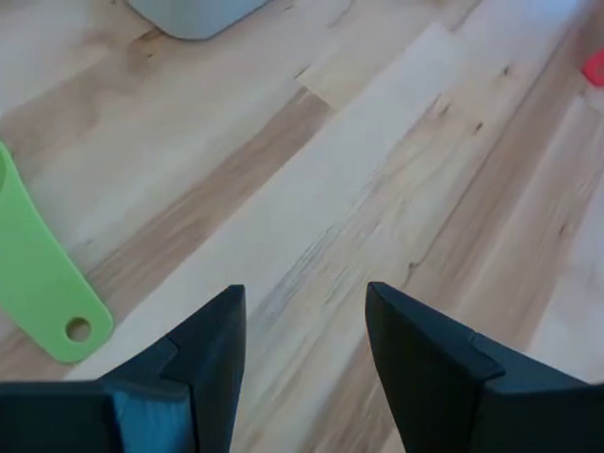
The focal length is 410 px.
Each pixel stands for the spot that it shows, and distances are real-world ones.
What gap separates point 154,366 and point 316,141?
10.56 inches

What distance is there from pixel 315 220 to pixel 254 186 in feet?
0.154

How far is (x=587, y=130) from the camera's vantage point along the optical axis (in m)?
0.414

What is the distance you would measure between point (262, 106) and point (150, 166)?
0.101 meters

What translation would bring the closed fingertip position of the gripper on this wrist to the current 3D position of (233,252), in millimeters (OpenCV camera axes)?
(-43, -4, 140)

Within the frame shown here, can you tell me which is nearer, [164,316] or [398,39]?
[164,316]

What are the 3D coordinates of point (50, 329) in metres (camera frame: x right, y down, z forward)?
(-0.123, 0.050, 0.189)

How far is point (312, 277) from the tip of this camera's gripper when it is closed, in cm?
14.9

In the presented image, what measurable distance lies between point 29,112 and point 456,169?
31.5 cm

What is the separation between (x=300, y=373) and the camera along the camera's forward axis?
228 millimetres

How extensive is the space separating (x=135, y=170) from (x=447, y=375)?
235 mm

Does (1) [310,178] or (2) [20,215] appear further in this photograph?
(1) [310,178]

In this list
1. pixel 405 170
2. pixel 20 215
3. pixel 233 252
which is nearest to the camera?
pixel 20 215

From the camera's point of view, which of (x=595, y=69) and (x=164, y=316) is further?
(x=595, y=69)

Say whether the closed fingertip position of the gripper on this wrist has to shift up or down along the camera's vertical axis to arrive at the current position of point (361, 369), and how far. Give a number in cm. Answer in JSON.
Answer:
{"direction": "down", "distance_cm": 6.3}

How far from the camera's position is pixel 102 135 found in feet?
0.839

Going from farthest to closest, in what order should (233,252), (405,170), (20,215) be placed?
(405,170) → (233,252) → (20,215)

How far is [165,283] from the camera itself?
0.227 m

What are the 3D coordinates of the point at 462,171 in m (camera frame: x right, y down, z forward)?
(0.130, -0.045, 0.345)

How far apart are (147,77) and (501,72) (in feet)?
1.088

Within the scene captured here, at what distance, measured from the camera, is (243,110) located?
30.3 centimetres

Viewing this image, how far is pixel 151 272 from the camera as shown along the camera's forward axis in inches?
8.96

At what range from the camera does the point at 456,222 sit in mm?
318

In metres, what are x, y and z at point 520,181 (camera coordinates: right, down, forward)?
(0.183, -0.038, 0.359)

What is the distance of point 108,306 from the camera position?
21.2 cm

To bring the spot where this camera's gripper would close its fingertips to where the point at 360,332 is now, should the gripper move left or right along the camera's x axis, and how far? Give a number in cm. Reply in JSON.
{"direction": "right", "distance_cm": 3.4}

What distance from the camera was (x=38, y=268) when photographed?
190mm
